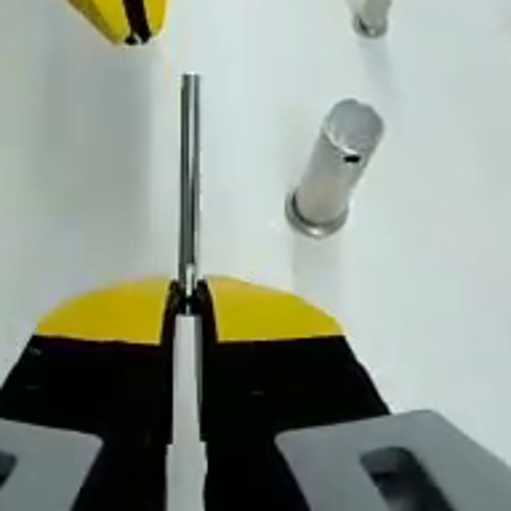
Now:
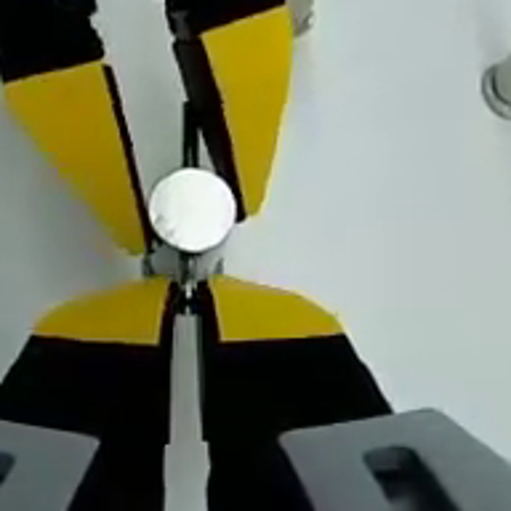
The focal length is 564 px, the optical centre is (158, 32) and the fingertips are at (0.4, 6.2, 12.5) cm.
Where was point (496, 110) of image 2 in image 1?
out of view
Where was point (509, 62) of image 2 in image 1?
out of view
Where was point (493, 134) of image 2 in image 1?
out of view
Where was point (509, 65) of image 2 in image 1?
out of view
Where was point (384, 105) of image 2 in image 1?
[448, 87]
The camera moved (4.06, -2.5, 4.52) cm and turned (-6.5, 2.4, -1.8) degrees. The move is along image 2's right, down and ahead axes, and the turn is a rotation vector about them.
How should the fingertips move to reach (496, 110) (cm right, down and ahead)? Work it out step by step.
Match in image 1: out of view, so can't triangulate
Depth ≈ 20.1 cm
Right of the camera ≈ 13.9 cm
Down from the camera ≈ 3.2 cm
Offset = (right, down, depth) - fingertips = (13.9, 3.2, 20.1) - (0.4, 6.2, 12.5) = (13.5, -3.0, 7.6) cm
Between the fingers? no
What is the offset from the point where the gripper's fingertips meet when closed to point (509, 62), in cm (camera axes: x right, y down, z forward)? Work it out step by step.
Match in image 1: out of view, so can't triangulate
Depth ≈ 19.4 cm
Right of the camera ≈ 14.0 cm
Down from the camera ≈ 1.2 cm
Offset = (right, down, depth) - fingertips = (14.0, 1.2, 19.4) - (0.4, 6.2, 12.5) = (13.6, -5.0, 6.9) cm
Between the fingers? no
